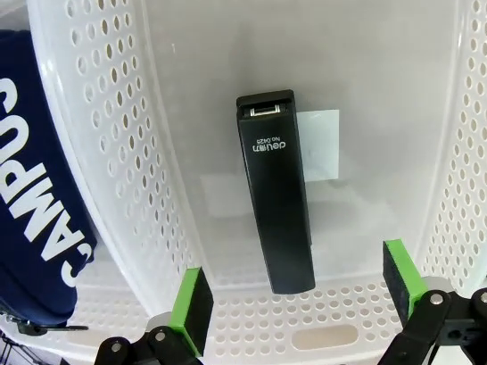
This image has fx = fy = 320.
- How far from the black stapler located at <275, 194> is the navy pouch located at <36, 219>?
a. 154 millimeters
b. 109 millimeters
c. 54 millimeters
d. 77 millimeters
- a. 154 millimeters
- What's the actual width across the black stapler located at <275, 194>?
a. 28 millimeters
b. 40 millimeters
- a. 28 millimeters
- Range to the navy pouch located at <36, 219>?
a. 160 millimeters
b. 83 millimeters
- a. 160 millimeters
